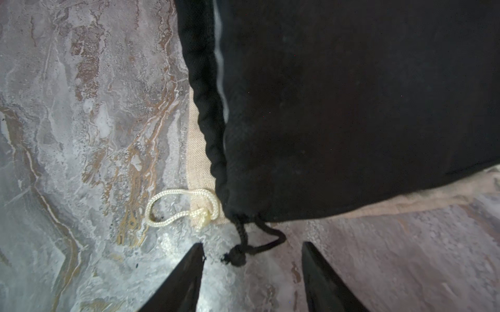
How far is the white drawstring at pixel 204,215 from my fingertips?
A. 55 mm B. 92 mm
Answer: A
